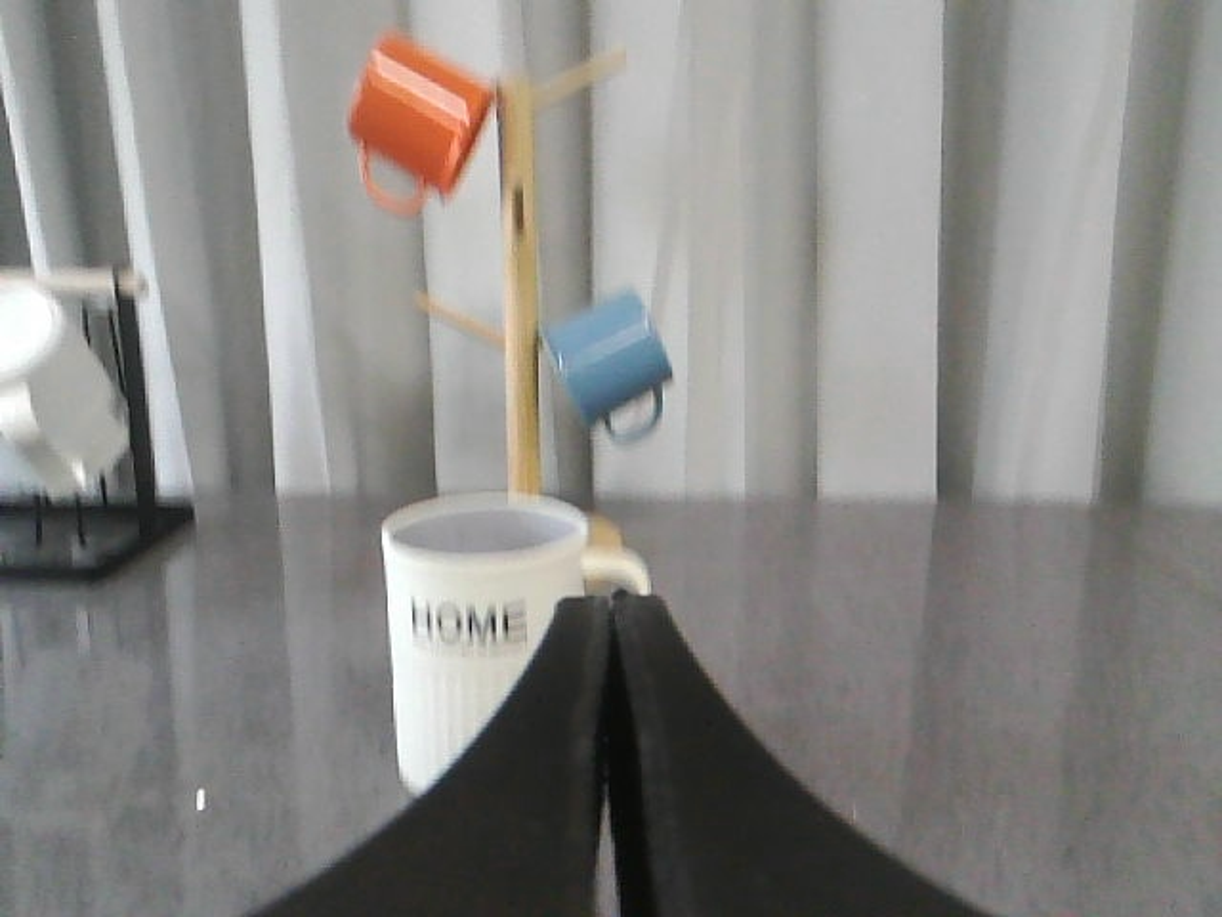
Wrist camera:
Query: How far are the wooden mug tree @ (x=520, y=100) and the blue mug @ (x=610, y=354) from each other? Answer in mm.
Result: 161 millimetres
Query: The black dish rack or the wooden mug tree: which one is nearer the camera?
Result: the wooden mug tree
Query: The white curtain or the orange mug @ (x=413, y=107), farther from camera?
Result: the white curtain
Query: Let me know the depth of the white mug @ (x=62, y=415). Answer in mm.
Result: 572 millimetres
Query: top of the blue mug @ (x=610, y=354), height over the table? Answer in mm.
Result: 164 millimetres
